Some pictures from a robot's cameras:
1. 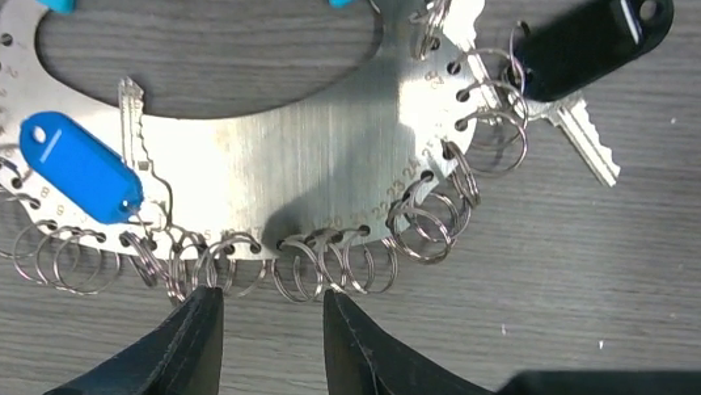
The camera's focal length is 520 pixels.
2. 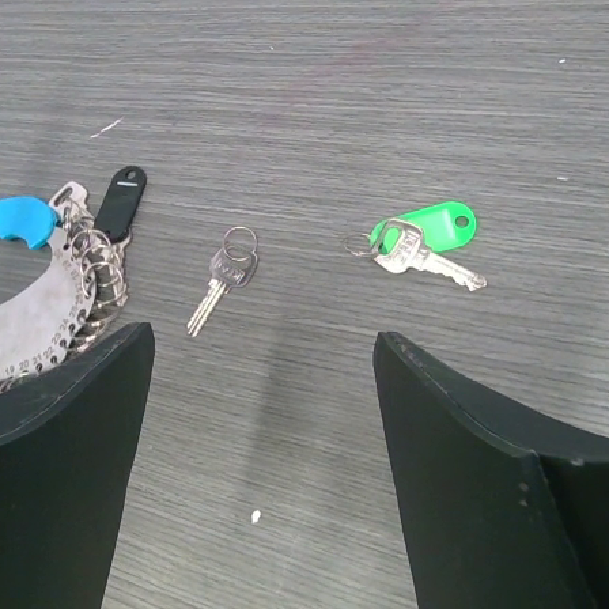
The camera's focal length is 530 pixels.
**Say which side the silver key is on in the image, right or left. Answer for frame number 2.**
Right

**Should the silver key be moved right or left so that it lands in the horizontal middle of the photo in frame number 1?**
Left

